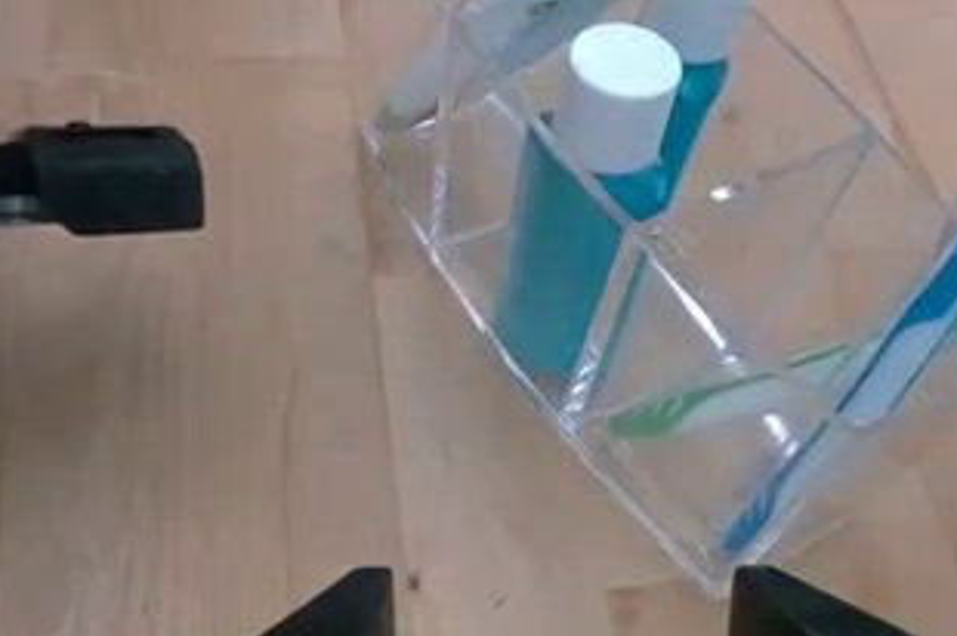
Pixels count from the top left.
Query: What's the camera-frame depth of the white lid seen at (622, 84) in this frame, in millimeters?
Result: 191 millimeters
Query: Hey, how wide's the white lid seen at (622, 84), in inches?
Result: 0.8 inches
